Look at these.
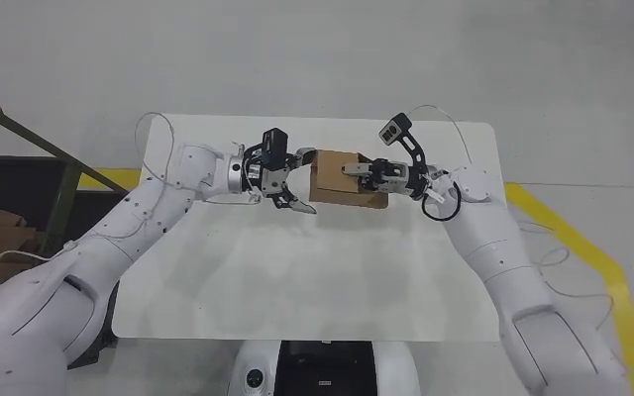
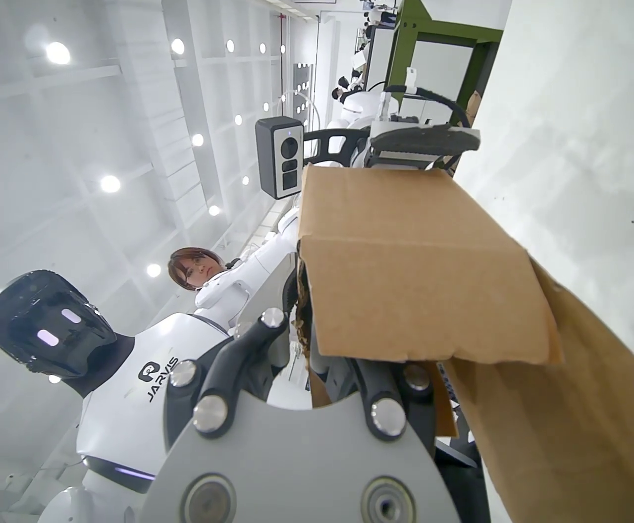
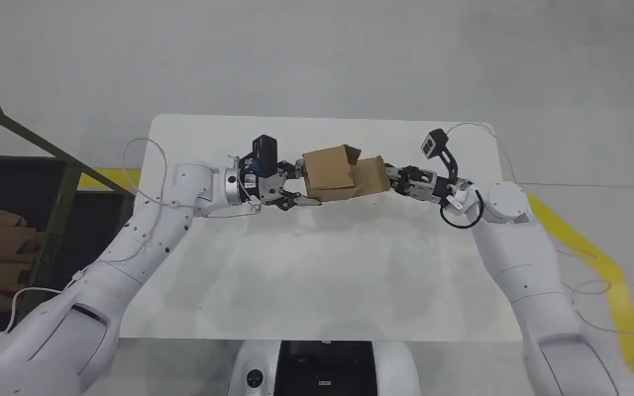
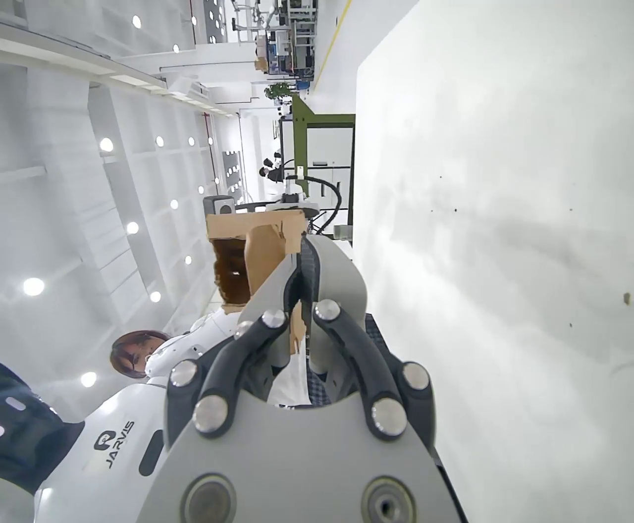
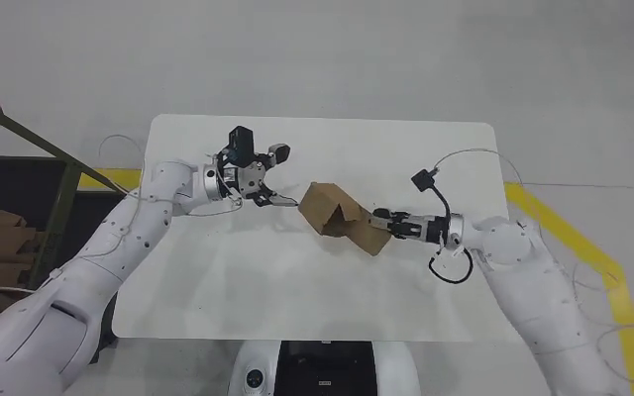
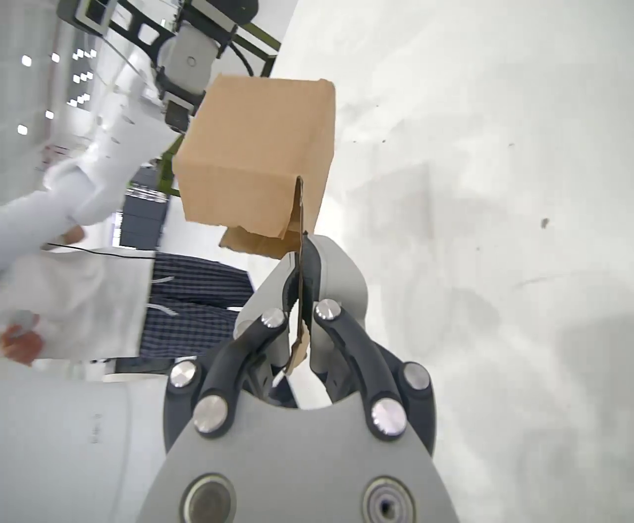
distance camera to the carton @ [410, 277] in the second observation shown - 0.08 meters
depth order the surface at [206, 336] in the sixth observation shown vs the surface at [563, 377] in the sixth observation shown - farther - The surface at [206, 336] in the sixth observation shown
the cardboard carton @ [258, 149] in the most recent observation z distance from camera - 0.13 meters
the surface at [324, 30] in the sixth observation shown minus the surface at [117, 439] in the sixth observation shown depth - 0.10 meters
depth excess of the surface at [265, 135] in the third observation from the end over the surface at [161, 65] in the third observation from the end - 2.17 meters
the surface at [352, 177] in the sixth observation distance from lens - 0.29 meters
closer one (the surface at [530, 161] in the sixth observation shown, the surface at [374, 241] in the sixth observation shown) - The surface at [530, 161] in the sixth observation shown
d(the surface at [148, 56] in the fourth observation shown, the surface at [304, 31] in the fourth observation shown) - 2.59 meters
